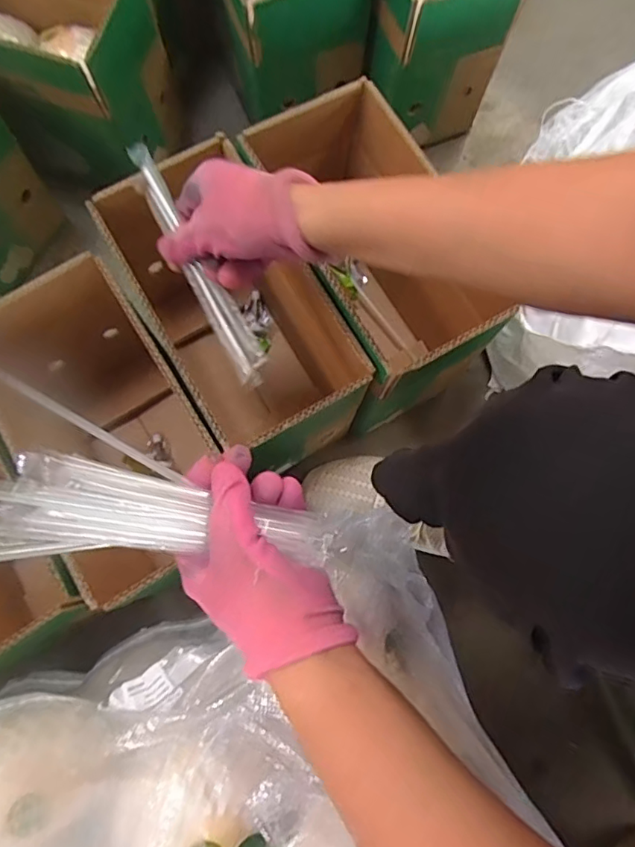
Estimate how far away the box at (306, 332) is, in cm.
58.2
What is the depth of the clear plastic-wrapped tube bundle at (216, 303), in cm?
41.8
